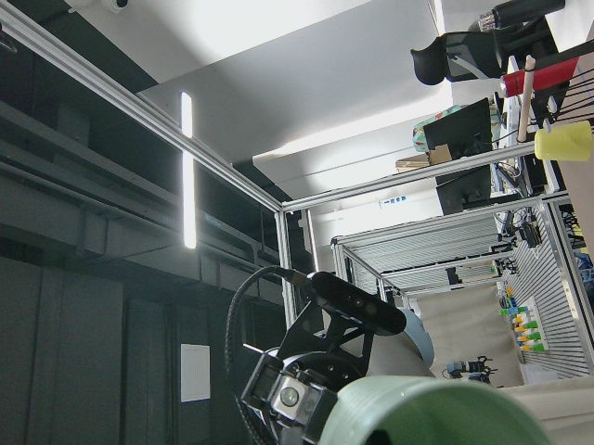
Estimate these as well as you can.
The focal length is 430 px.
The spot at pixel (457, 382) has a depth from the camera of 141 mm.
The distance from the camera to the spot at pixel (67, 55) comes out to 721 mm.
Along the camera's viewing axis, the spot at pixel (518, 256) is 2606 mm out.
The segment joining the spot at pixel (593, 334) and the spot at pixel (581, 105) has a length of 995 mm.
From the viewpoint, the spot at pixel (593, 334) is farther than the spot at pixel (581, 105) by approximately 575 mm.
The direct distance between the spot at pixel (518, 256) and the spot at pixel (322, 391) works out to 2746 mm.
